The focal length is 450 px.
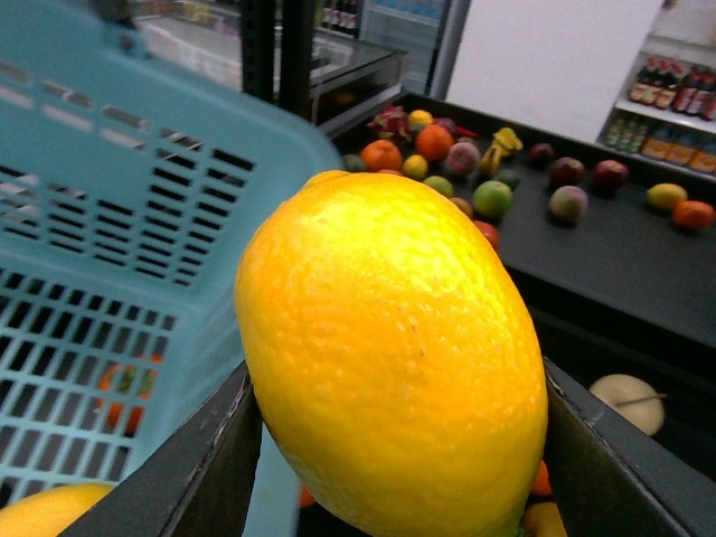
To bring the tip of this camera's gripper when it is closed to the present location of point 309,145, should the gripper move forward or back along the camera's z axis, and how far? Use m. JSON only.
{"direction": "forward", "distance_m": 0.155}

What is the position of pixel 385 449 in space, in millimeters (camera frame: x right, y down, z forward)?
(4, 28, 71)

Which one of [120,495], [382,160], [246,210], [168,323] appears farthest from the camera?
[382,160]

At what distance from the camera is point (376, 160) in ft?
3.27

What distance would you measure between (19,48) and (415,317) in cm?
26.5

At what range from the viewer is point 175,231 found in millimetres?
319

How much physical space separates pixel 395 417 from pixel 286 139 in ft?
0.71

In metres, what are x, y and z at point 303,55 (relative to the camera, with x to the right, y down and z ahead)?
(-0.088, -0.352, 0.713)

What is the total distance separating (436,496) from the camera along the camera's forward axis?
72mm

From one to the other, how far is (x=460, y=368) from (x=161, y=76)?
0.24 m

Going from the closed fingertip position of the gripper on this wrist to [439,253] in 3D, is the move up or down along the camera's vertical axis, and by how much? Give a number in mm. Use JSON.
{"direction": "up", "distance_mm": 26}

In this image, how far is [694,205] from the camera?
102.0 cm

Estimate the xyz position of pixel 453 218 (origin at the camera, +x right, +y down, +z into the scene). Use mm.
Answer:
(18, -11, 86)

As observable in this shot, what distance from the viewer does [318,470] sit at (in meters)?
0.08

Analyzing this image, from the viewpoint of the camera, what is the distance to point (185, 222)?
306 mm

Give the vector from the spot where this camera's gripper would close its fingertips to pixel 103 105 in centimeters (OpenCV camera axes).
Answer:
(-15.0, -11.7, 14.6)

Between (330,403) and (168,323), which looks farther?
(168,323)

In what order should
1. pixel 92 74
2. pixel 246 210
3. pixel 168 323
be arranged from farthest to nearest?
pixel 168 323, pixel 246 210, pixel 92 74

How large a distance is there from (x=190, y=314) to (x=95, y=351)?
71 millimetres

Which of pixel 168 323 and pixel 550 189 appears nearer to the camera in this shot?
pixel 168 323

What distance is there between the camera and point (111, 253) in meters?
0.33

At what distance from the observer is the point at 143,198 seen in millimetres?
291

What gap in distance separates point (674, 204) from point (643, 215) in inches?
3.43

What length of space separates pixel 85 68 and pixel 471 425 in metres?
0.26

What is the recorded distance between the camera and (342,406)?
7.2cm

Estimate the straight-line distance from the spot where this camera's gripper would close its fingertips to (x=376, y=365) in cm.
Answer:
2.9

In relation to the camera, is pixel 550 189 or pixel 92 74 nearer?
pixel 92 74
